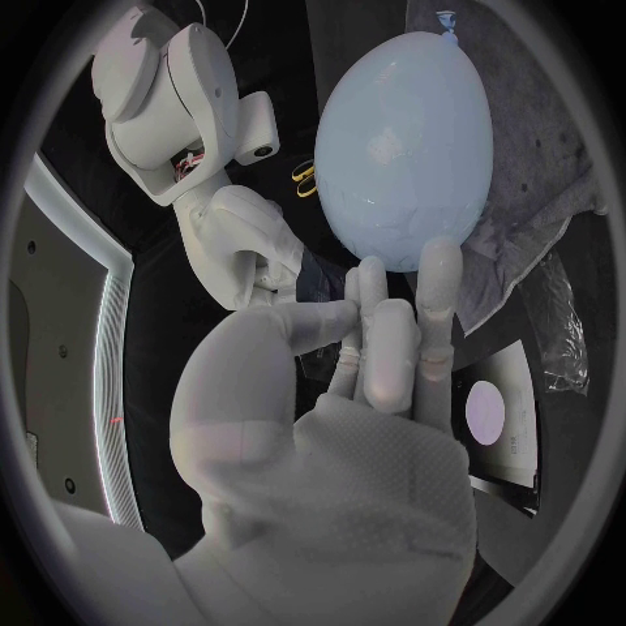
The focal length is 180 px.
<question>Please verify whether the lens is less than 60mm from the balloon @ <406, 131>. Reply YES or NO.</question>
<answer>NO</answer>
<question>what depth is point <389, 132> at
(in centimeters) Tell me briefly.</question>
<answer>From the viewpoint of this photo, point <389, 132> is 8.5cm away.</answer>
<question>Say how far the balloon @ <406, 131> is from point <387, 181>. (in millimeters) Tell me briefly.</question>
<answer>The direct distance between the balloon @ <406, 131> and point <387, 181> works out to 31mm.</answer>
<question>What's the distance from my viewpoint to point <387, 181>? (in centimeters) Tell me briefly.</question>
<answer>In camera coordinates, point <387, 181> has a depth of 10.1cm.</answer>
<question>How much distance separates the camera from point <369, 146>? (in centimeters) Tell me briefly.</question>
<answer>Along the camera's viewing axis, point <369, 146> is 9.5cm out.</answer>
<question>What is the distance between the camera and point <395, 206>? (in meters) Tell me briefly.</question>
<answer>The camera is separated from point <395, 206> by 0.108m.</answer>
